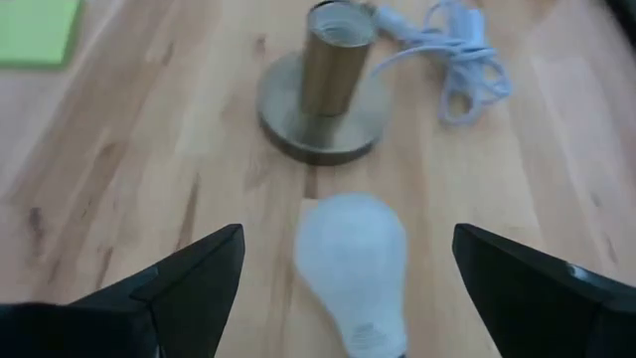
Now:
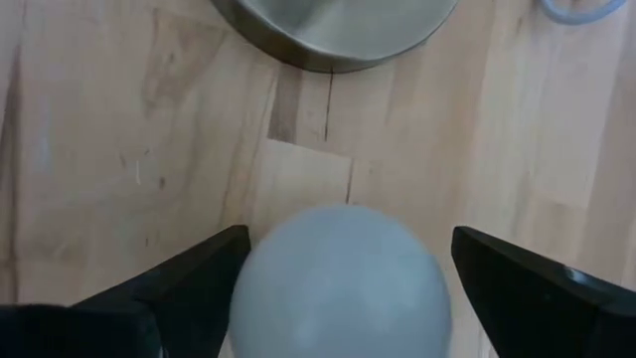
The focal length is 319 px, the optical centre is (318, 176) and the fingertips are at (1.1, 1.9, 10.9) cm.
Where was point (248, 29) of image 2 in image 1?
[289, 150]
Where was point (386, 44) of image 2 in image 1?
[355, 142]
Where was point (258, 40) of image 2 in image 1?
[295, 155]
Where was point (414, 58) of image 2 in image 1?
[377, 153]
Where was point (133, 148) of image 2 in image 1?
[238, 210]
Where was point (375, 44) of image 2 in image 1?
[351, 143]
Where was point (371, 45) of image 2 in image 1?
[349, 143]
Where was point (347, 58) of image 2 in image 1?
[337, 150]
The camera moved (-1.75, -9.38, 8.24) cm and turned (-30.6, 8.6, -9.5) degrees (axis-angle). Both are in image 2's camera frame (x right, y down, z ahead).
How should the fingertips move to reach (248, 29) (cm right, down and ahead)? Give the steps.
In image 1: (289, 150)
Lens distortion: small
Without the rotation = (289, 150) rotated by (30.6, -8.6, 9.5) degrees = (249, -64)
Disparity in y = -64 − 29 = -93 px
Pixels from centre = -64 − 176 = -240 px
Depth = (focal length × move down − pixels from centre × move ahead) ÷ disparity = (319 × (-9.38) − (-240) × 8.24) ÷ (-93) = (-2992.22 − (-1977.6)) ÷ (-93) = -1014.62 ÷ (-93) = 10.9 cm
Right of the camera = (x − centre x) × depth ÷ focal length = (248 − 318) × 10.9 ÷ 319 = -2.4 cm
Down from the camera = (y − centre y) × depth ÷ focal length = (29 − 176) × 10.9 ÷ 319 = -5.0 cm
Offset = (right, down, depth) − fingertips = (-2.4, -5.0, 10.9) − (1.1, 1.9, 10.9) = (-3.5, -6.9, 0.0) cm
Would the fingertips close on that exact spot? no
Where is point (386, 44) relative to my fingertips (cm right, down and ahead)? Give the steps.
In image 1: (355, 142)
Lens distortion: small
Without the rotation = (355, 142) rotated by (30.6, -8.6, 9.5) degrees = (332, -55)
Disparity in y = -55 − 44 = -99 px
Pixels from centre = -55 − 176 = -231 px
Depth = (focal length × move down − pixels from centre × move ahead) ÷ disparity = (319 × (-9.38) − (-231) × 8.24) ÷ (-99) = (-2992.22 − (-1903.44)) ÷ (-99) = -1088.78 ÷ (-99) = 11.0 cm
Right of the camera = (x − centre x) × depth ÷ focal length = (386 − 318) × 11.0 ÷ 319 = 2.3 cm
Down from the camera = (y − centre y) × depth ÷ focal length = (44 − 176) × 11.0 ÷ 319 = -4.6 cm
Offset = (right, down, depth) − fingertips = (2.3, -4.6, 11.0) − (1.1, 1.9, 10.9) = (1.2, -6.5, 0.1) cm
Would the fingertips close on that exact spot? no
